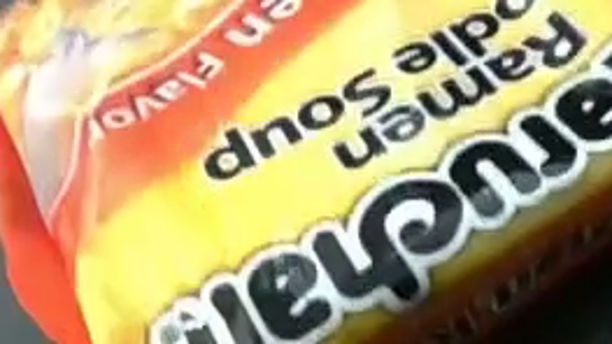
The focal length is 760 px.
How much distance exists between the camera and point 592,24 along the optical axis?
100 mm

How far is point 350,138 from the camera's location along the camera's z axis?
101mm

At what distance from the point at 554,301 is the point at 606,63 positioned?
38 millimetres

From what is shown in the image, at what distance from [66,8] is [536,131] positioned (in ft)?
0.283

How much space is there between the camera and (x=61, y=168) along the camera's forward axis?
0.386 feet

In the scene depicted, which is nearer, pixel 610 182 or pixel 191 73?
pixel 610 182

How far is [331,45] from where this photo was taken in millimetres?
113

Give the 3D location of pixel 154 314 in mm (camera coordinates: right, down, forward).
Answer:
(-18, 18, 96)

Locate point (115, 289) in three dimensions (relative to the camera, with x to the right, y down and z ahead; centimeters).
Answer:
(-2.4, 1.5, 10.1)

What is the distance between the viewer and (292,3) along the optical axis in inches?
4.78

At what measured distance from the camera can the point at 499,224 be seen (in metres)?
0.089

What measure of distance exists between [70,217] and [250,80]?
3.1cm

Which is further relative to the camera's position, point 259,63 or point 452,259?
point 259,63

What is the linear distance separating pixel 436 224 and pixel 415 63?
26 mm

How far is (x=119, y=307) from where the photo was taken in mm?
99

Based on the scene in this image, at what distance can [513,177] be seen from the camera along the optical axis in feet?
0.297

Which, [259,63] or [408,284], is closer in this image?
[408,284]

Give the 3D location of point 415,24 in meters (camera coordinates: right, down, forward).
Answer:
(0.016, -0.021, 0.110)

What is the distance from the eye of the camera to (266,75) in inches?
4.49

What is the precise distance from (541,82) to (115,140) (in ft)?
0.200

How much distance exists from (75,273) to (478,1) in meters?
0.066
